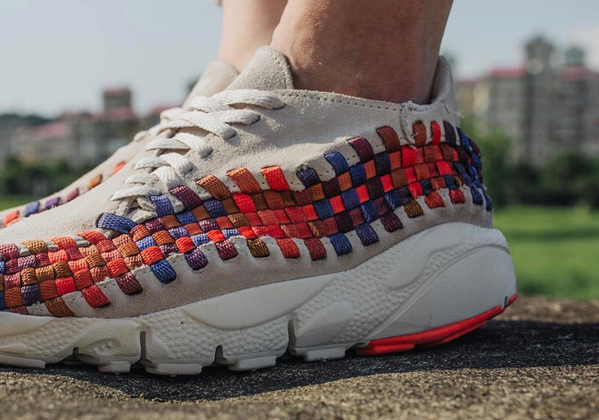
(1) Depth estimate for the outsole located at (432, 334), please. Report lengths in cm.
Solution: 44.0 cm.
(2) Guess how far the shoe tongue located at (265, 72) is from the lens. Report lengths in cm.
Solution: The depth is 43.9 cm.
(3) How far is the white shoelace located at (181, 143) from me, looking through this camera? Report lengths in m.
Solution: It's roughly 0.436 m from the lens.
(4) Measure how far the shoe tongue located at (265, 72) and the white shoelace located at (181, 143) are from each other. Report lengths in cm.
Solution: About 4.9 cm.
